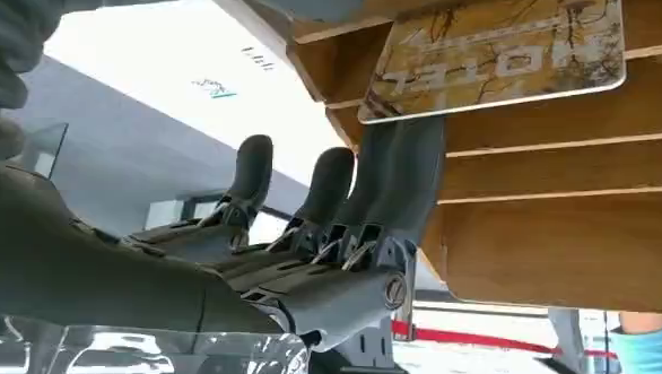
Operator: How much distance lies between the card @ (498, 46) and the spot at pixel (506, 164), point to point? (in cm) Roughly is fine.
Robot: ~8 cm
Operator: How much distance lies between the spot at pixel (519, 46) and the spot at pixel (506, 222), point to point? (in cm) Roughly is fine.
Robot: ~13 cm
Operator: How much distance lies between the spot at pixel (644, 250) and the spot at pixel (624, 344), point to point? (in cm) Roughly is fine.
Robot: ~72 cm
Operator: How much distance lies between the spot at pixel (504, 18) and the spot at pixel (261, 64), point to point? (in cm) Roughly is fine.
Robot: ~18 cm
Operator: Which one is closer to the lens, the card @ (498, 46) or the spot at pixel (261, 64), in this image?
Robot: the card @ (498, 46)
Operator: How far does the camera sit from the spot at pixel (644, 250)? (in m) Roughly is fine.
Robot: ~0.18 m
